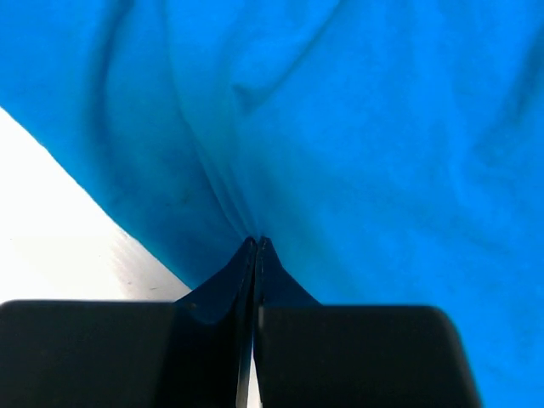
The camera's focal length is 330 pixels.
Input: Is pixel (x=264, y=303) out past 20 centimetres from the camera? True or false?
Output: False
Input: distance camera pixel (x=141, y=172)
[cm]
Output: Around 15 centimetres.
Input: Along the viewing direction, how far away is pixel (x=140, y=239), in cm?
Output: Roughly 16 centimetres.
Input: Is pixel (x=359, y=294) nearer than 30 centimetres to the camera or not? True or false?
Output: True
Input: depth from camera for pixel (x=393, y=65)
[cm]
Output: The camera is 15 centimetres from pixel (x=393, y=65).
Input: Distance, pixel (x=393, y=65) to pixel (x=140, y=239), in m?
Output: It's about 0.14 metres.
